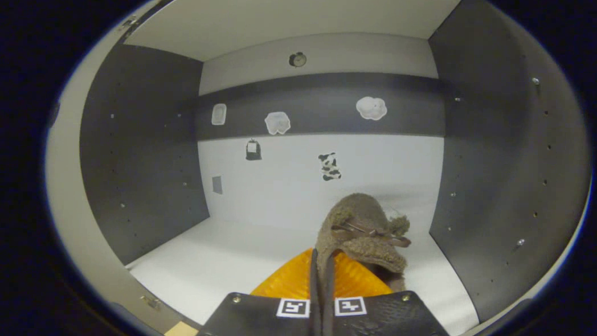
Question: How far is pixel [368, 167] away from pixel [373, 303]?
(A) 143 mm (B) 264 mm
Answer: (B)

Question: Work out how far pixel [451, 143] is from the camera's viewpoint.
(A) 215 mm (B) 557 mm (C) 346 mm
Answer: (A)

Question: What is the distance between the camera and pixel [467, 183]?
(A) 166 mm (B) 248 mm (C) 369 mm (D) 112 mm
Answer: (A)

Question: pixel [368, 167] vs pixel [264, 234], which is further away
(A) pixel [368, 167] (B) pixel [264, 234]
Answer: (B)

